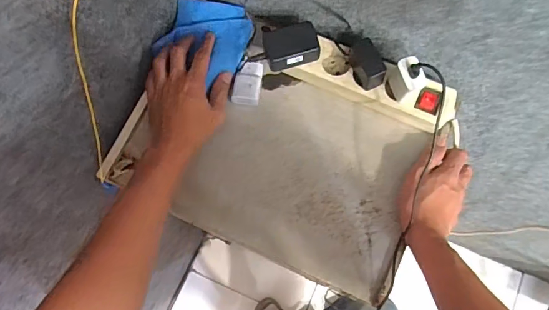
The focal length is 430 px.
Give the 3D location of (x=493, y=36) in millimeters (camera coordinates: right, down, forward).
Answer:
(232, -125, 453)

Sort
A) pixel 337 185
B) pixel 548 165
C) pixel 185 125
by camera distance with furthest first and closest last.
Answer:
pixel 548 165 → pixel 337 185 → pixel 185 125

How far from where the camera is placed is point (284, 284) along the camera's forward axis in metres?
1.344

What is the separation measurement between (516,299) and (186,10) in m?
1.348

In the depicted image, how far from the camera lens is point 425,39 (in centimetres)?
50.4

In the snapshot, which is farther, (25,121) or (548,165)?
(548,165)

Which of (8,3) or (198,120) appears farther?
(198,120)

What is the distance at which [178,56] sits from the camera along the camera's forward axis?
54.9 centimetres

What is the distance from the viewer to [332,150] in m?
0.561

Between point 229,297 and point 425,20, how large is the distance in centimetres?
111.6

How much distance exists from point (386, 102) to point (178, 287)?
3.437 ft

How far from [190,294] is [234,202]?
0.932 meters

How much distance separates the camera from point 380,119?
1.891 ft

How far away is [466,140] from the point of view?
69.1 cm

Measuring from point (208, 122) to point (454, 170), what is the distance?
1.013 ft

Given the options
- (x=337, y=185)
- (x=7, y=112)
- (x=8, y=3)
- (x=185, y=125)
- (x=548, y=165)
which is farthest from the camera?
(x=548, y=165)

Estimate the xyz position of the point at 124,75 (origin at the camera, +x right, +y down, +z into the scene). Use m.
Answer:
(-0.194, -0.102, 0.552)

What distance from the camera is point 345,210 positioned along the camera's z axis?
21.57 inches

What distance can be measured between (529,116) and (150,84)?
49.5cm

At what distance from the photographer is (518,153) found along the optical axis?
2.199 feet

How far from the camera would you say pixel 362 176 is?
55.6cm

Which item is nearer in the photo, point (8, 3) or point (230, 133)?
point (8, 3)

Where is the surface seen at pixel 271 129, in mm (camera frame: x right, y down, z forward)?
(-5, -34, 579)
